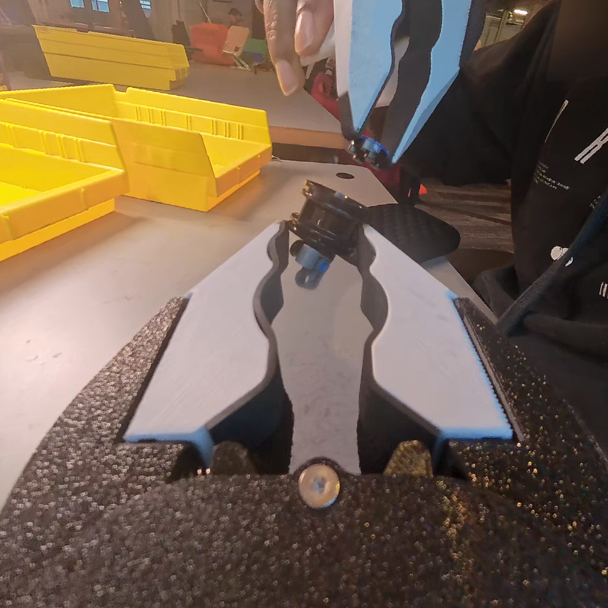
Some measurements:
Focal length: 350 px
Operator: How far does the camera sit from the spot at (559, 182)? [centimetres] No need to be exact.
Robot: 26 cm.
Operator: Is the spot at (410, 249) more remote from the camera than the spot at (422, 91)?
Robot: Yes.
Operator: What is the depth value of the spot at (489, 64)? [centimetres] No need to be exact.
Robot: 31 cm.
